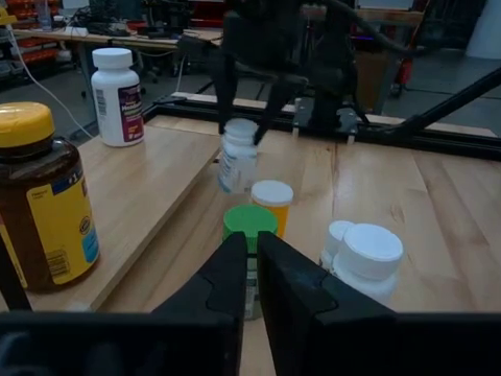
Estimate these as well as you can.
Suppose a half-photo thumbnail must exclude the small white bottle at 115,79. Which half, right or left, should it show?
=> right
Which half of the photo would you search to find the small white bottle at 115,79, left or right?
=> left
